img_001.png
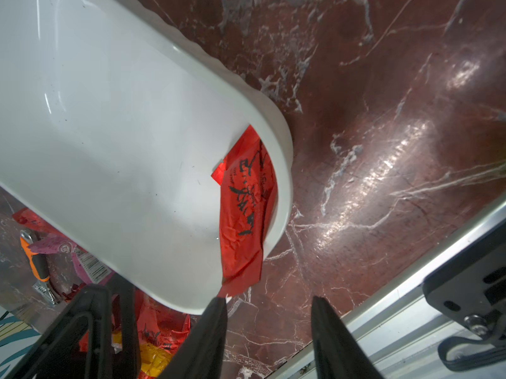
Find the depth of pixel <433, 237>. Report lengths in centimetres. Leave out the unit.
13.9
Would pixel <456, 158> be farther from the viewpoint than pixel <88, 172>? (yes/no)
no
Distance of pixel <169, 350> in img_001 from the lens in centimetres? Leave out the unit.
25.3
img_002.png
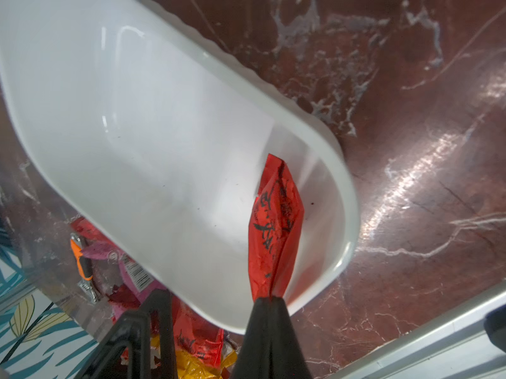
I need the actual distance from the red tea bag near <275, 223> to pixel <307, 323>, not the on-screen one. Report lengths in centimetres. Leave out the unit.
16.3
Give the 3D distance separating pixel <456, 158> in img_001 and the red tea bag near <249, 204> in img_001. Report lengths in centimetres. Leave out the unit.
12.4
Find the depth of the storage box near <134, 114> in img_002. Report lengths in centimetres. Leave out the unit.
20.8
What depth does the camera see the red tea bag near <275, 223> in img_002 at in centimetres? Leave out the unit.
11.9
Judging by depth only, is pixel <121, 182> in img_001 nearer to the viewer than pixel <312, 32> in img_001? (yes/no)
no
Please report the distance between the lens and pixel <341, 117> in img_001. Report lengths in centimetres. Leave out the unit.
13.0
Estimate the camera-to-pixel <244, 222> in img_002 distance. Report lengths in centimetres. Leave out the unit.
20.1
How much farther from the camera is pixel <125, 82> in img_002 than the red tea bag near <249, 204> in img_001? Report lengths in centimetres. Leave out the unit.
7.5
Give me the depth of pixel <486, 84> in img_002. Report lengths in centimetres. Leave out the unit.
9.6
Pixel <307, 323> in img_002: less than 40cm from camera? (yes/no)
yes
